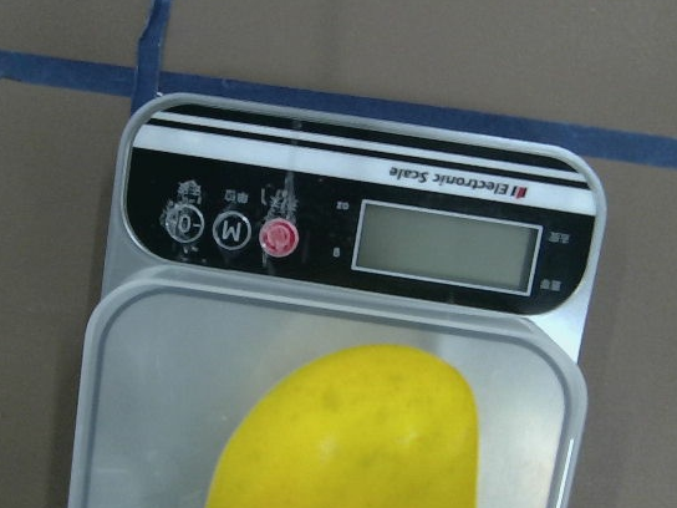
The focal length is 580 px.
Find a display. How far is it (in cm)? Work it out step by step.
Position in the image: (446, 249)
Endpoints: (356, 234), (534, 261)
Apparent size = √((534 − 356)² + (261 − 234)²) = 180 px
Real size ≈ 5.5 cm
Distance from the camera = focal length × real size / apparent size = 580 × 5.5 / 180 = 17.7 cm
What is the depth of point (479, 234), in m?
0.175
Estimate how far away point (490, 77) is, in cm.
18.7
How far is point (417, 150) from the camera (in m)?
0.173
